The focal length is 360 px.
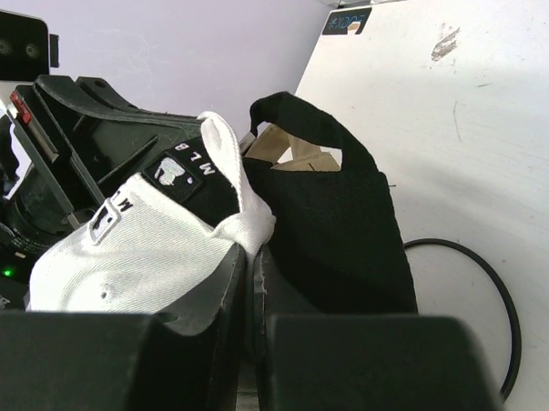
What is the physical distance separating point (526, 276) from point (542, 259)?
14 mm

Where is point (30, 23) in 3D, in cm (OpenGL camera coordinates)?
(-16.1, 12.0, -23.2)

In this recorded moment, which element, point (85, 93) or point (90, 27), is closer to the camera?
point (85, 93)

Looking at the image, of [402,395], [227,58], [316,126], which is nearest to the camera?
[402,395]

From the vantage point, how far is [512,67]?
0.272m

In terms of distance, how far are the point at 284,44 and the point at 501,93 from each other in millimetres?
408

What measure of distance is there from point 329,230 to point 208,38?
50.4cm

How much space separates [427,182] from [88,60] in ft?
1.589

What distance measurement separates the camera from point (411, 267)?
0.991 feet

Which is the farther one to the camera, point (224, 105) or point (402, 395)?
point (224, 105)

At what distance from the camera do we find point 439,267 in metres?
0.281

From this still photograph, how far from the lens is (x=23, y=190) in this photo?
0.235 m

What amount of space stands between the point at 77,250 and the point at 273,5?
0.553 meters

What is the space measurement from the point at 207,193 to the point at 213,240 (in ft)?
0.070

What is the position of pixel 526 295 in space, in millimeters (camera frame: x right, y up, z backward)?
(160, -57, -225)

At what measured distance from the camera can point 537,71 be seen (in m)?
0.255

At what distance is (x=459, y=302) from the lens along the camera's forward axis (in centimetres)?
26.0

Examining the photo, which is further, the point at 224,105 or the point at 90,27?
the point at 224,105

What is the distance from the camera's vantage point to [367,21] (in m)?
0.446

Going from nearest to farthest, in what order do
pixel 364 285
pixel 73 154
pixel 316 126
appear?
pixel 364 285
pixel 316 126
pixel 73 154

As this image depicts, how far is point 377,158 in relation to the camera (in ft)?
1.215

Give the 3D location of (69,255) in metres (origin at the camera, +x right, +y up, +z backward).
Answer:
(-0.081, -0.020, -0.138)

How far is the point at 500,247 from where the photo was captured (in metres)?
0.246
